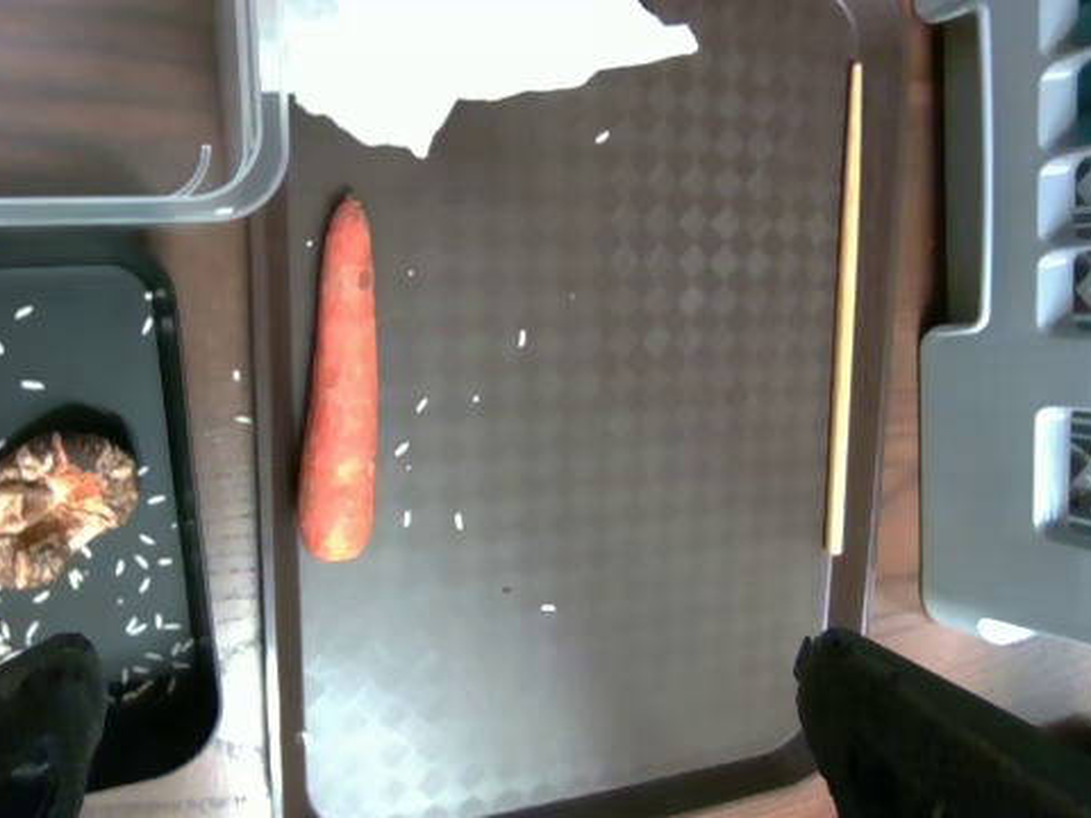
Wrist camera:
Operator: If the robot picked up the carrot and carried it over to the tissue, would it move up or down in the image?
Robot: up
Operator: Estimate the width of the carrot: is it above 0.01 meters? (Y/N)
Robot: Y
